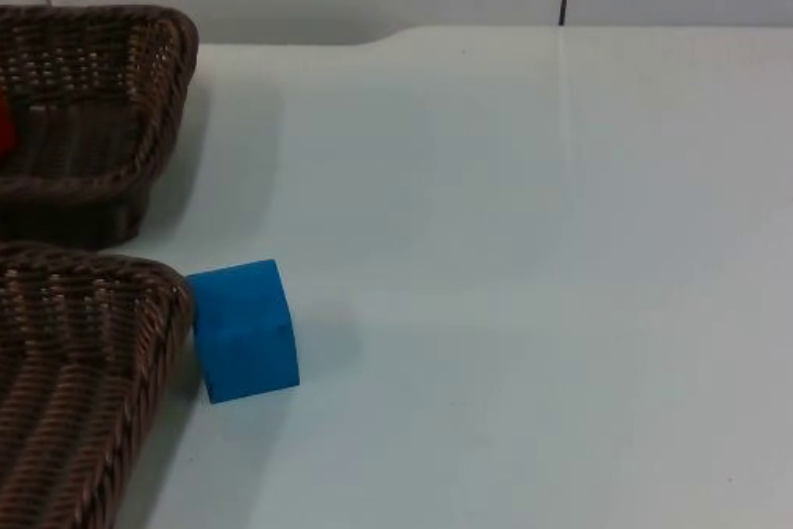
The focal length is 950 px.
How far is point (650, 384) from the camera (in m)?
0.497
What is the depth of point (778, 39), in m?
0.701
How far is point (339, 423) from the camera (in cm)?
48.9
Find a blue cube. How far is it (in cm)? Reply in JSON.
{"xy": [245, 344], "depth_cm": 47.3}
